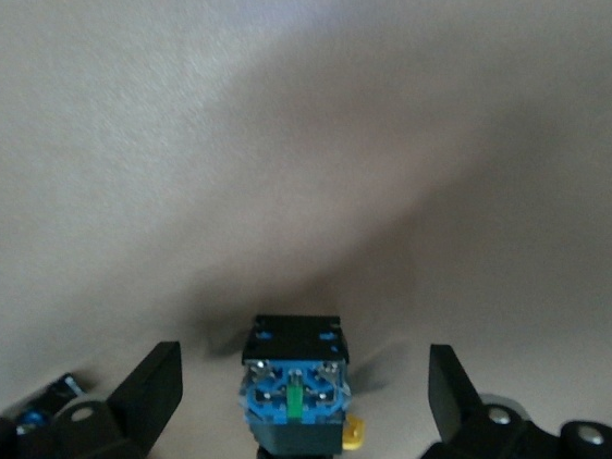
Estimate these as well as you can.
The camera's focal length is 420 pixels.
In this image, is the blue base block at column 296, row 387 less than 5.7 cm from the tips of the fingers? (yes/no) Yes.
